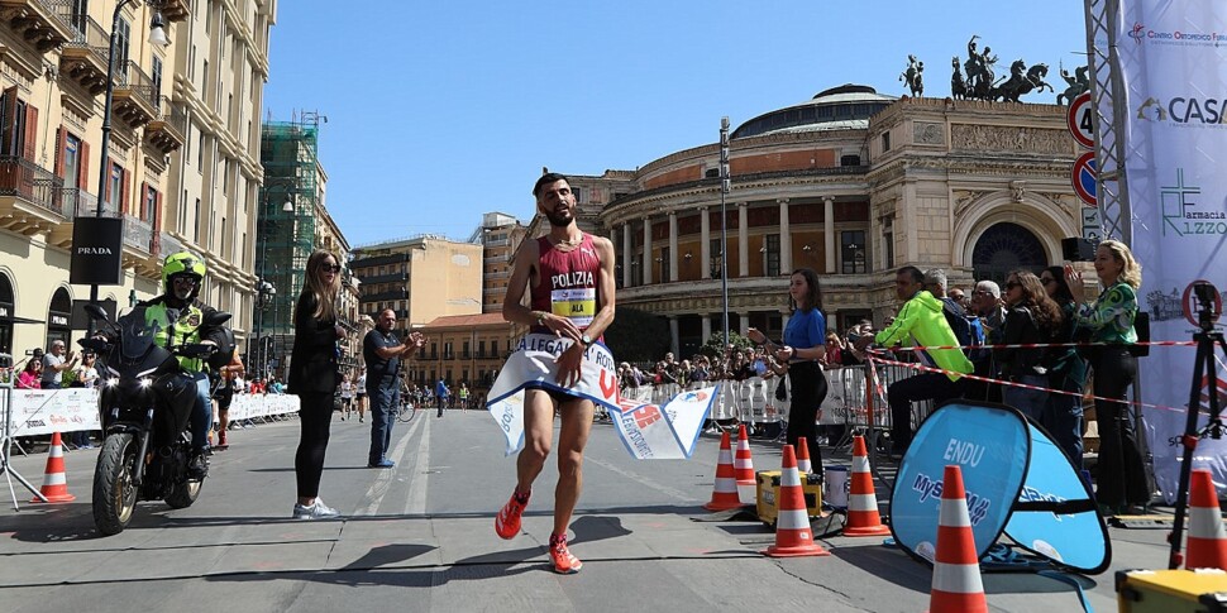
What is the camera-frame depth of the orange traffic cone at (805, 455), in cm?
642.6
